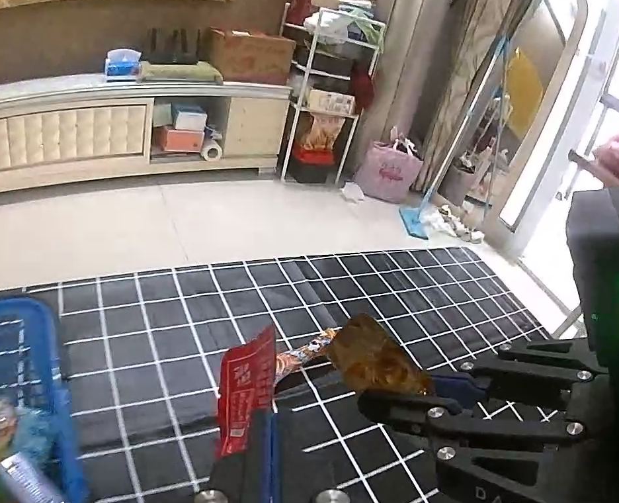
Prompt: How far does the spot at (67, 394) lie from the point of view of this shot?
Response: About 0.207 metres

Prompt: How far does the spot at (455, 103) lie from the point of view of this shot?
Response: About 1.891 metres

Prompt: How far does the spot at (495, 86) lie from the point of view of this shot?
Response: About 1.949 metres

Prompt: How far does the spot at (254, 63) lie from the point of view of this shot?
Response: About 1.582 metres

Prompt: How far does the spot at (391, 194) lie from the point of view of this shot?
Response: About 1.956 metres

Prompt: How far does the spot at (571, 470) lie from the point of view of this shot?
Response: About 0.097 metres

